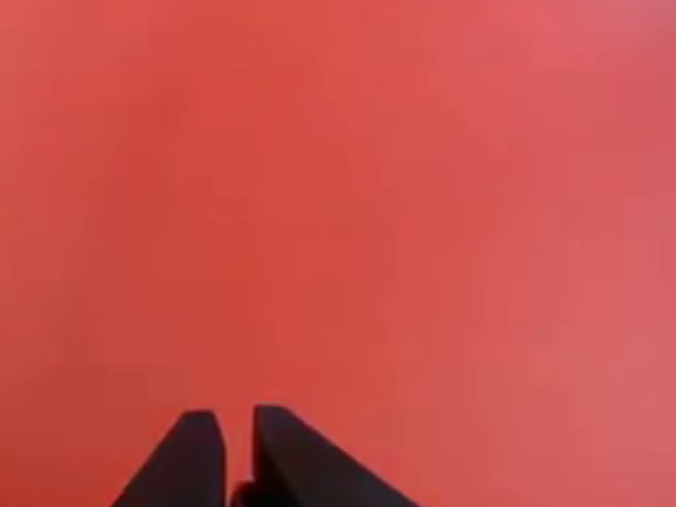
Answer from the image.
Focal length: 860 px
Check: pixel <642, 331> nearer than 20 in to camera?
Yep.
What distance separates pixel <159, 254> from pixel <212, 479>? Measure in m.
Approximately 0.094 m.
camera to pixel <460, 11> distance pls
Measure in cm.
Approximately 23.6 cm.
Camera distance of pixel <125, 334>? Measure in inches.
Approximately 6.4 in.
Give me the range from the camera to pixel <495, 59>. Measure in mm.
Approximately 237 mm.
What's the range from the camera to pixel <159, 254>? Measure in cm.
Approximately 17.0 cm.
